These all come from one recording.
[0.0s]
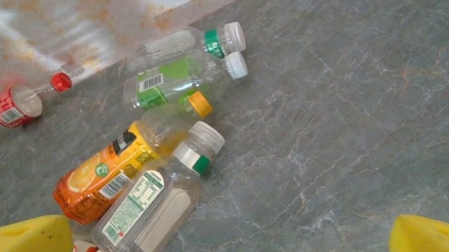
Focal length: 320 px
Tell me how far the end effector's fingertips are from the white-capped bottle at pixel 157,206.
about 9.1 inches
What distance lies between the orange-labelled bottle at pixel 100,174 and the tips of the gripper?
about 11.8 inches
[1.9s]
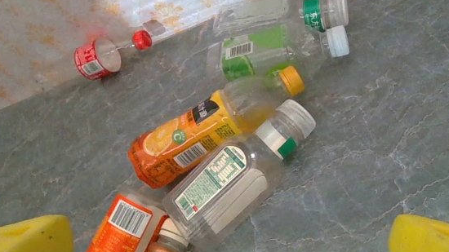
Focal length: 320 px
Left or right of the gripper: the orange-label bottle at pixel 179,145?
left
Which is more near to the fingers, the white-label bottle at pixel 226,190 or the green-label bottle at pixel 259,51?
the white-label bottle
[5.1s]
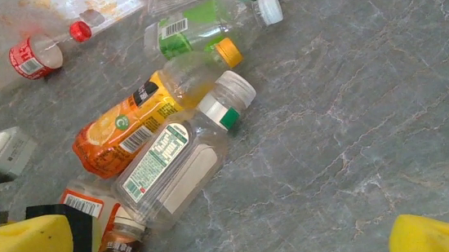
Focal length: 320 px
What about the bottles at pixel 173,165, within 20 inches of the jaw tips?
yes
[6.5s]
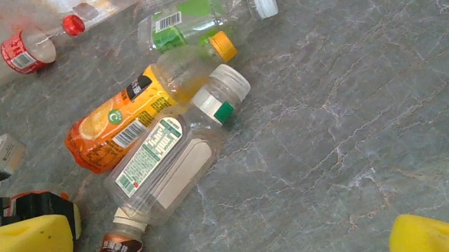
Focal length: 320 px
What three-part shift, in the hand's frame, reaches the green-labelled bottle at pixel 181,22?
left by 2.1 inches; up by 0.3 inches; forward by 11.2 inches
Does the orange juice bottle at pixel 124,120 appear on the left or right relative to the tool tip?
left
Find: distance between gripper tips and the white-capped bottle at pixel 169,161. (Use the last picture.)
about 7.5 inches
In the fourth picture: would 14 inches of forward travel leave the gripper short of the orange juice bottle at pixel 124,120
no
